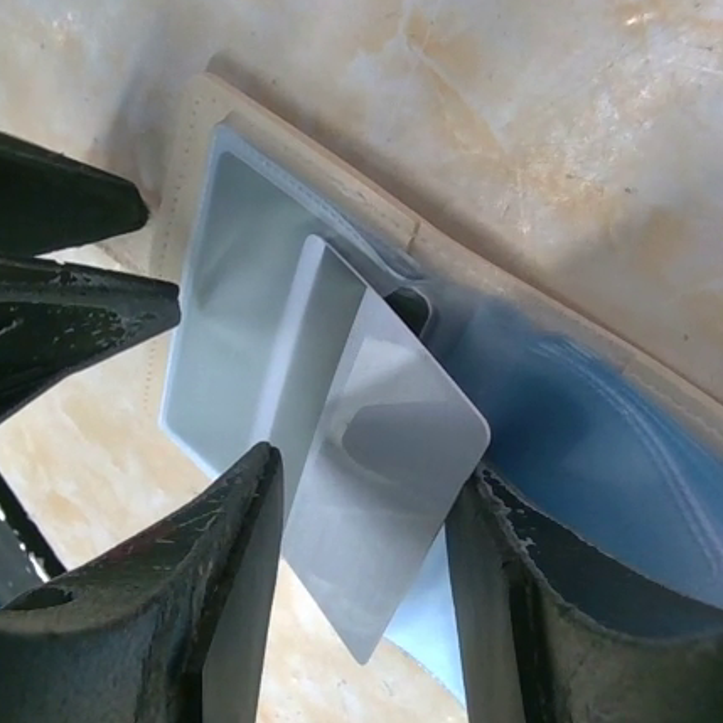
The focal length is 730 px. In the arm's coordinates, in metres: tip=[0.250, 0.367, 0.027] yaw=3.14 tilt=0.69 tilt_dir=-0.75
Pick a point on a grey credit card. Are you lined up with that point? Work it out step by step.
Grey credit card: at (391, 433)
Where the gripper would land if it went straight down: (363, 454)
Offset right in the picture ≈ 0.012 m
Offset up in the picture ≈ 0.012 m
Picture right, in the arm's axes = (cos(yaw), sin(yaw)) = (cos(3.14), sin(3.14)) = (-1.000, 0.002)
Picture up, in the arm's axes = (-sin(yaw), cos(yaw)) = (-0.002, -1.000)
Move = offset right × picture right + offset up × picture up = 0.012 × (-1.000, 0.002) + 0.012 × (-0.002, -1.000) = (-0.012, -0.012) m
Goal = tip + move = (0.250, 0.367) + (-0.012, -0.012) = (0.238, 0.355) m
Length of the move = √((-0.012)² + (-0.012)²) = 0.017 m
Lined up (within 0.02 m)? 0.017 < 0.02, so yes
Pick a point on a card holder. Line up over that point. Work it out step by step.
Card holder: at (661, 450)
Where the gripper would land if it went straight down: (363, 454)
Offset right in the picture ≈ 0.055 m
Offset up in the picture ≈ 0.014 m
Picture right, in the arm's axes = (cos(yaw), sin(yaw)) = (cos(3.14), sin(3.14)) = (-1.000, 0.002)
Picture up, in the arm's axes = (-sin(yaw), cos(yaw)) = (-0.002, -1.000)
Move = offset right × picture right + offset up × picture up = 0.055 × (-1.000, 0.002) + 0.014 × (-0.002, -1.000) = (-0.055, -0.014) m
Goal = tip + move = (0.250, 0.367) + (-0.055, -0.014) = (0.195, 0.353) m
Length of the move = √((-0.055)² + (-0.014)²) = 0.057 m
Already lined up (within 0.02 m)? 0.057 ≥ 0.02, so no
